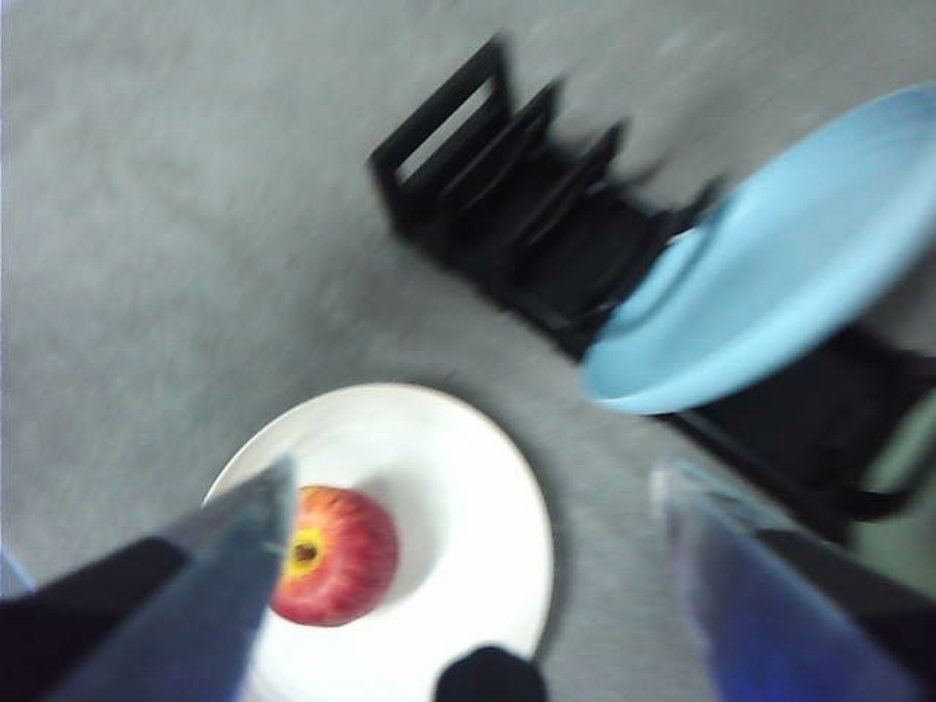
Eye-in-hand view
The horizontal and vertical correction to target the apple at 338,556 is 2.6 inches left and 5.3 inches down.
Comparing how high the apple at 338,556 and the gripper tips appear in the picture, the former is lower.
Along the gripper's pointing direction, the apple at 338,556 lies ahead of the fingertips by 5.6 inches.
